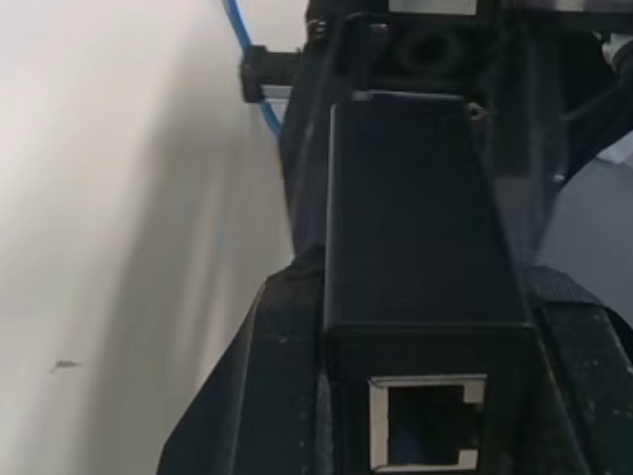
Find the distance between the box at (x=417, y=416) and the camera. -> 7.3 cm.
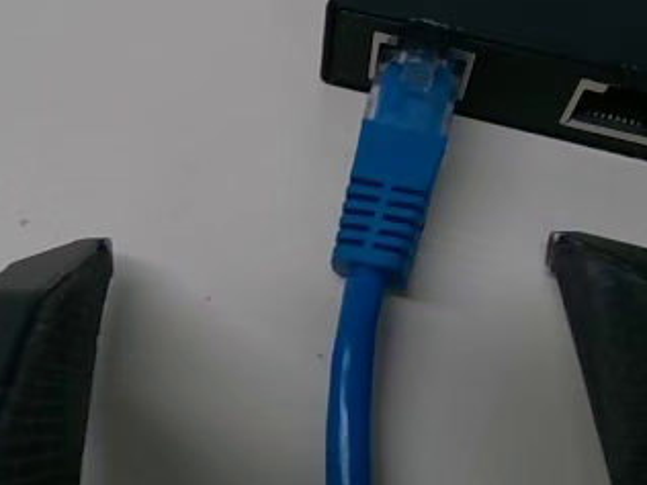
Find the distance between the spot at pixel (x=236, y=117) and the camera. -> 12.3 cm.
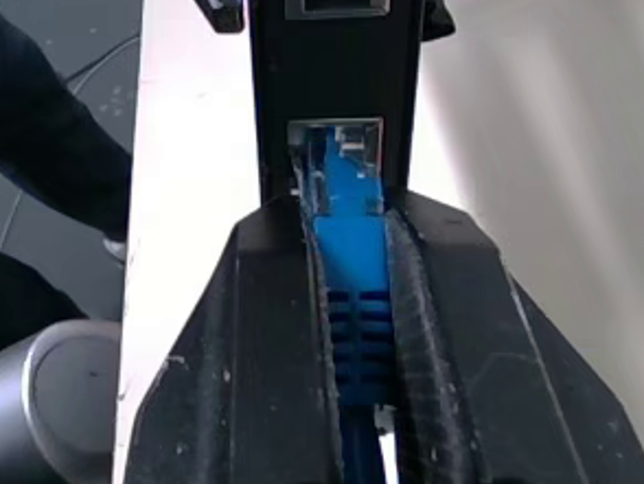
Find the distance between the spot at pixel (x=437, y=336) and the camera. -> 7.0 cm.
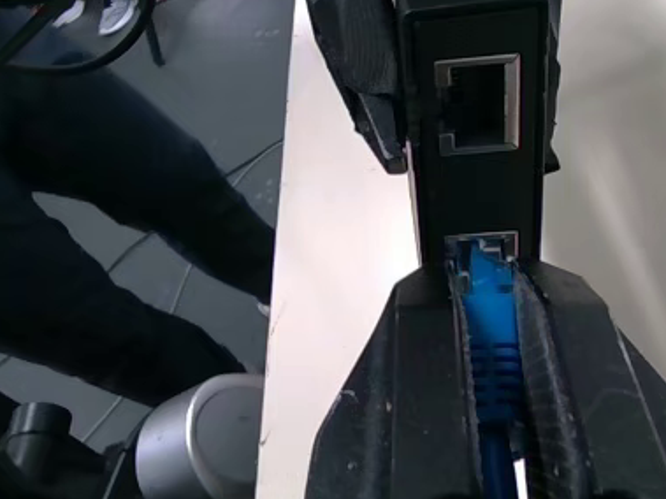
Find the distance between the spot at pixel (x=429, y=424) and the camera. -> 6.3 cm.
